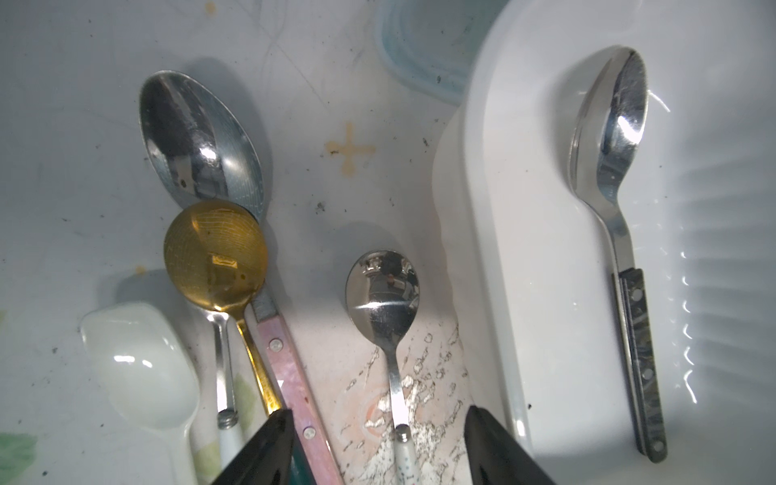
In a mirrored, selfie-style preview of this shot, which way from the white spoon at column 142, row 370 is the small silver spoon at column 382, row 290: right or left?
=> left
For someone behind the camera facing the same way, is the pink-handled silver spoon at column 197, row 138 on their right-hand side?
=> no
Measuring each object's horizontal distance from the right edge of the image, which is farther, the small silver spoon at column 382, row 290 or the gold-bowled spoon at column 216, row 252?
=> the gold-bowled spoon
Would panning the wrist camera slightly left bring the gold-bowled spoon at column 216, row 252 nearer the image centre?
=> yes
